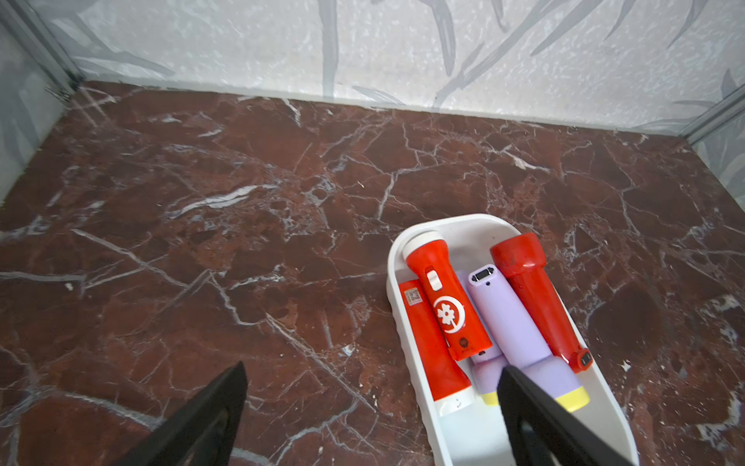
Up or down, and how much, to bring the fingers in line with the white tray @ (466,435) in the wrist camera picture? Use a full sentence.
In end-effector coordinates, the vertical delta from the gripper's pointing axis to the white tray @ (466,435) is 18.9cm down.
What's the straight-line gap from fingertip to the marble @ (203,219)? Use a full sentence.
The distance separating the marble @ (203,219) from the fingertips is 29.9cm.
The white tray @ (466,435) left of the gripper?
Nope.
Along the tool's pointing axis, how far past the tip is the white tray @ (466,435)? Use a full sentence.
In the gripper's forward direction, the gap from the tips to the white tray @ (466,435) measures 7.8cm.
